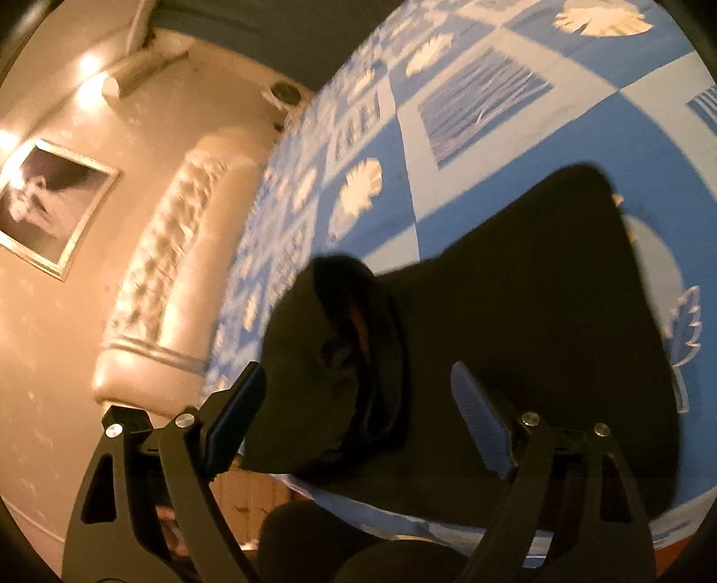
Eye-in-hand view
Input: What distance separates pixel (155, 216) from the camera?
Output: 48 inches.
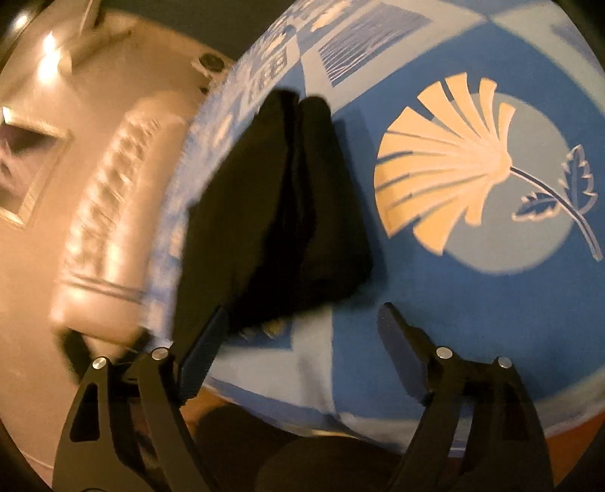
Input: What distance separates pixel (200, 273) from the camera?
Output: 8 inches.
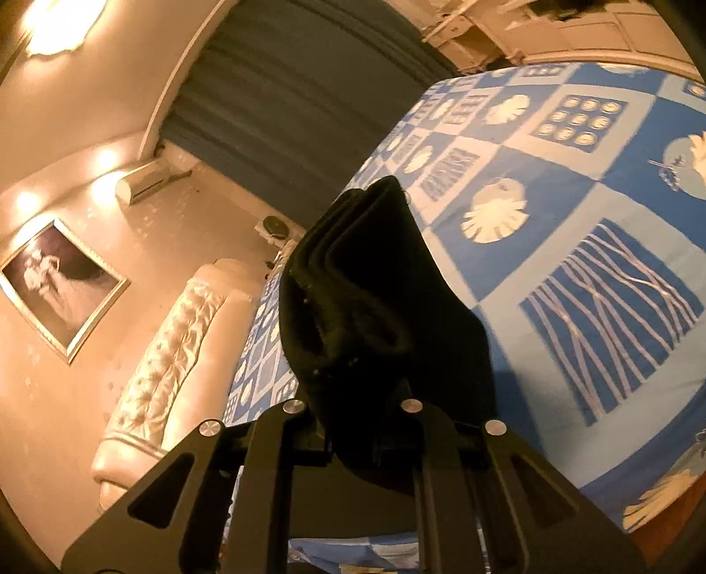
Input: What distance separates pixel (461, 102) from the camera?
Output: 28 inches.
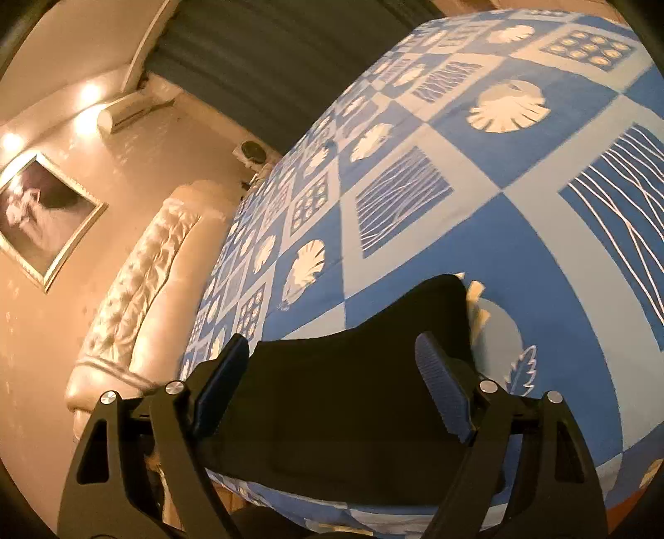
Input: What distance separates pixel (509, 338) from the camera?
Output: 6 inches.
